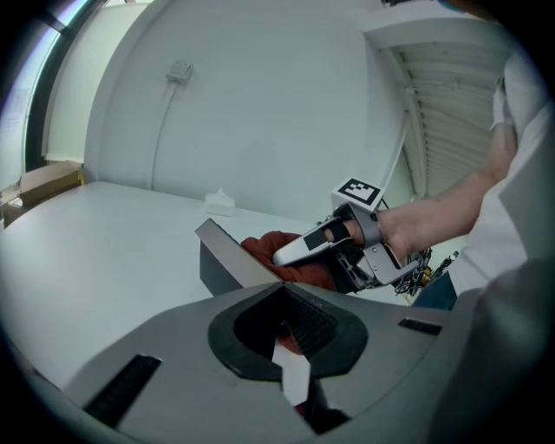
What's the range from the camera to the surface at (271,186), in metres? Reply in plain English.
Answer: The surface at (271,186) sits 0.669 m from the camera.
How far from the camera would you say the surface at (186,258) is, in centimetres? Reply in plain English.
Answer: The camera sees the surface at (186,258) at a depth of 22.3 cm.
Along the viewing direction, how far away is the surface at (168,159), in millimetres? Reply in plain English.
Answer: Looking through the camera, the surface at (168,159) is about 405 mm away.
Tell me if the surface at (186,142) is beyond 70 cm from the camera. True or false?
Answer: false
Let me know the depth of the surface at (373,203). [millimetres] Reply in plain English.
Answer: The depth of the surface at (373,203) is 149 mm.
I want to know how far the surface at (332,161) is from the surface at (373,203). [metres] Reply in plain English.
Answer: The distance separating the surface at (332,161) and the surface at (373,203) is roughly 0.763 m.
